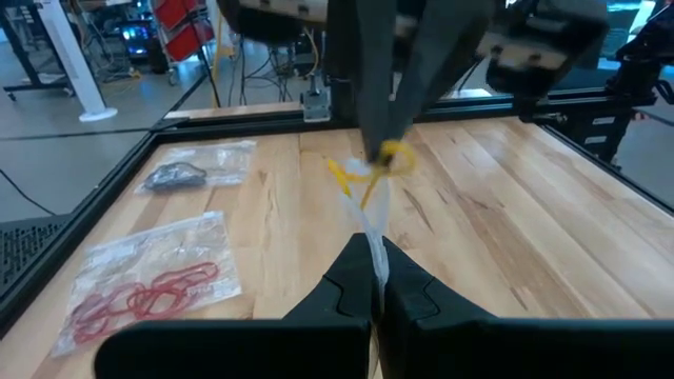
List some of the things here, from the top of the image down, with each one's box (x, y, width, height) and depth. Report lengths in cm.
1. red plastic bin: [165, 21, 49, 40]; 350.5 cm
2. clear plastic bag: [136, 140, 120, 53]; 56.3 cm
3. clear plastic bag: [52, 212, 189, 144]; 37.1 cm

